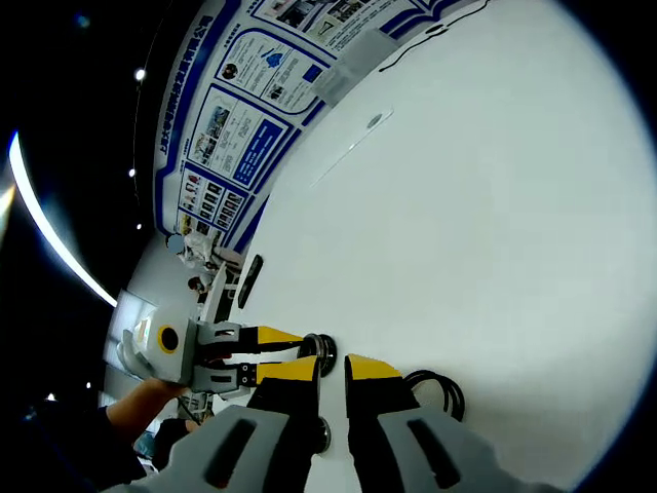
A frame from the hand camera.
From the viewpoint of this shot, is pixel [222, 287] under 90 centimetres away? Reply YES or NO. -> NO
Seen from the camera, which is farther off, pixel [360, 141] or pixel [314, 99]? -> pixel [314, 99]
Need depth of pixel [174, 202] from the camera. Measure in cm. Round it. Don't use digits. -> two hundred seventy-three centimetres
depth of pixel [508, 186]
Measure in cm. Round it. Don't use digits. -> eleven centimetres
